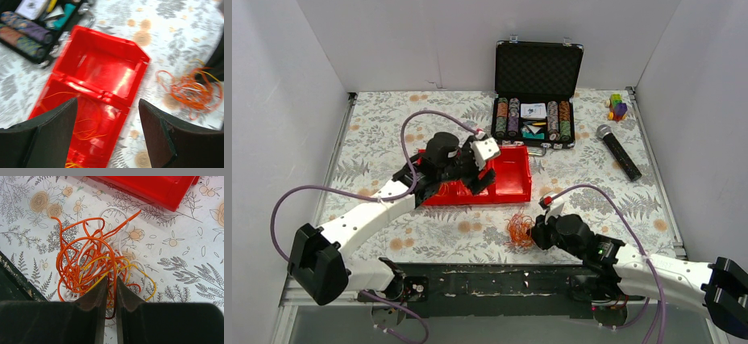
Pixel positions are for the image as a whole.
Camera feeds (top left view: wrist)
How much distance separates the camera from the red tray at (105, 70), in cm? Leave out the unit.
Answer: 35.1
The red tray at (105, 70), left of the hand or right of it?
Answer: left
